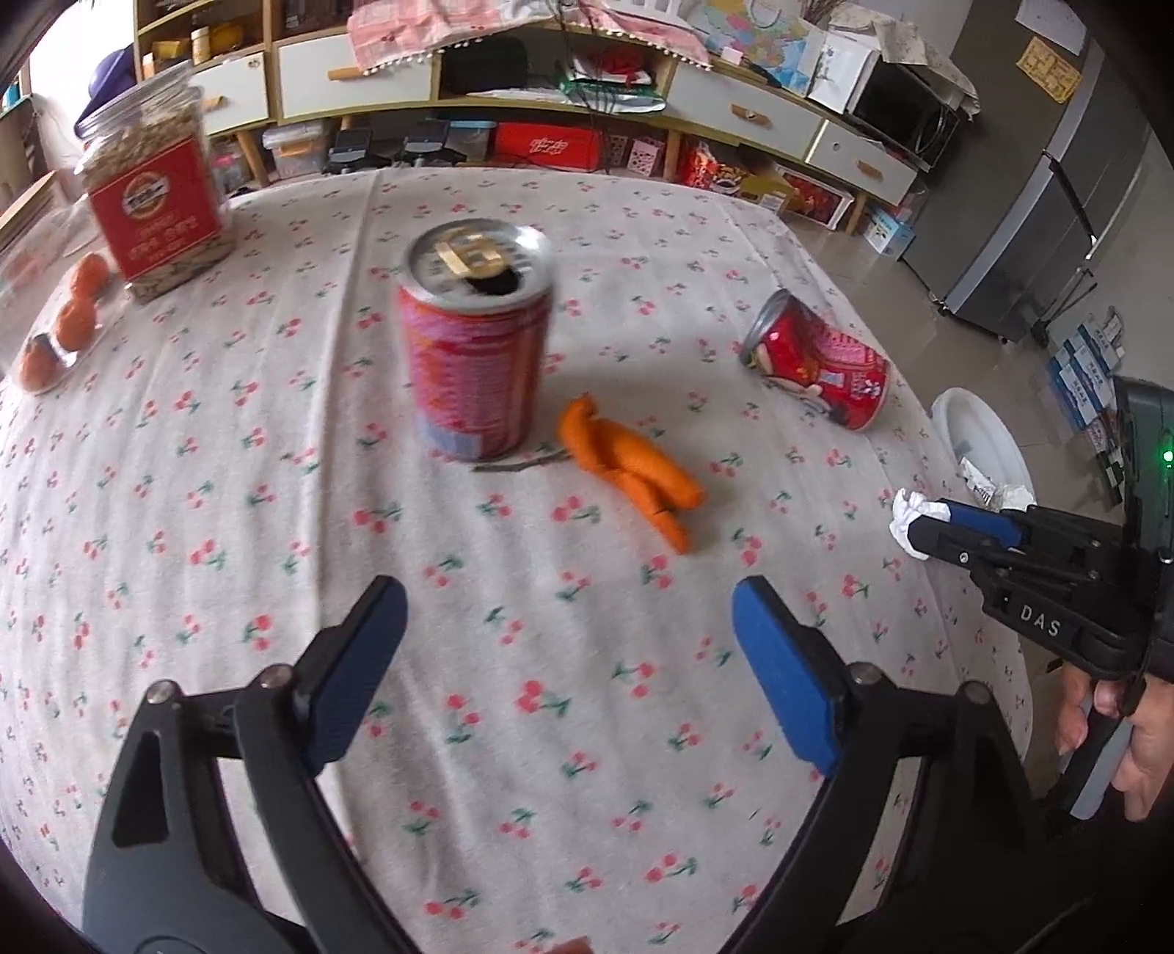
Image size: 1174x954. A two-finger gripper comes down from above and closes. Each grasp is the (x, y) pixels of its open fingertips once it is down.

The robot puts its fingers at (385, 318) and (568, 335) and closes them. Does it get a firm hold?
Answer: Yes

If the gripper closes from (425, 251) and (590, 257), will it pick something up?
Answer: No

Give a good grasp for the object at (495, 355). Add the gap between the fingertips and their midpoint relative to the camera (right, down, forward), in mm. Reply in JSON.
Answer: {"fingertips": [[374, 326], [574, 332]], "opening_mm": 70, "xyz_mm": [-32, -46, 147]}

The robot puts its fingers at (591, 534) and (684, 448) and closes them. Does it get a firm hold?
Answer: Yes

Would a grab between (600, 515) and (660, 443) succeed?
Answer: Yes

